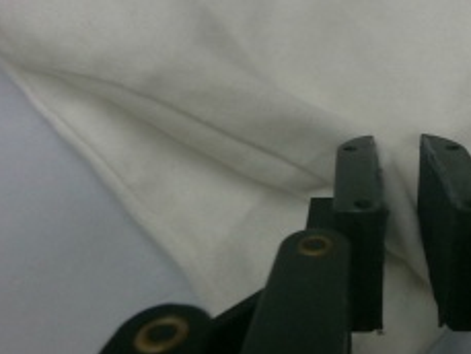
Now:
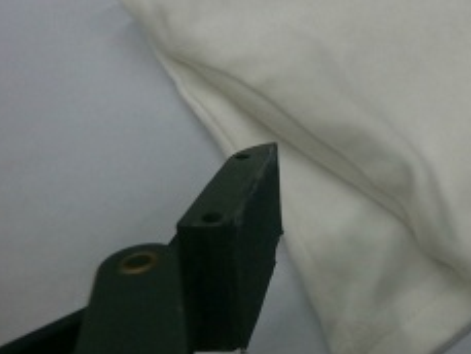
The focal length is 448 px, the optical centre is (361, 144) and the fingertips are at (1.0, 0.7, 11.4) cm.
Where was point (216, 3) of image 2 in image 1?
out of view
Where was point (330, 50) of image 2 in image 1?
[222, 20]
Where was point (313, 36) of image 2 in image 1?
[197, 2]
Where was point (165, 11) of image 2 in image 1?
out of view
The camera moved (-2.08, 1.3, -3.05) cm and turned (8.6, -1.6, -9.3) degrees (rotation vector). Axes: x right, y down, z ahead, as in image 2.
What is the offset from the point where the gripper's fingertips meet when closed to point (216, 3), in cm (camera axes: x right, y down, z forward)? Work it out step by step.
Match in image 1: out of view, so can't triangulate
Depth by eye ~ 15.8 cm
Right of the camera = (x - centre x) * depth / focal length = (216 - 361) * 15.8 / 448 = -5.1 cm
Down from the camera = (y - centre y) * depth / focal length = (3 - 144) * 15.8 / 448 = -5.0 cm
From the fingertips = (right, down, depth) - fingertips = (-5.1, -5.0, 15.8) - (1.0, 0.7, 11.4) = (-6.1, -5.7, 4.4) cm
Between the fingers? no
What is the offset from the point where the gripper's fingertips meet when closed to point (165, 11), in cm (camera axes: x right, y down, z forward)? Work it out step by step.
Match in image 1: out of view, so can't triangulate
Depth by eye ~ 15.6 cm
Right of the camera = (x - centre x) * depth / focal length = (165 - 361) * 15.6 / 448 = -6.8 cm
Down from the camera = (y - centre y) * depth / focal length = (11 - 144) * 15.6 / 448 = -4.6 cm
From the fingertips = (right, down, depth) - fingertips = (-6.8, -4.6, 15.6) - (1.0, 0.7, 11.4) = (-7.8, -5.3, 4.2) cm
Between the fingers? no
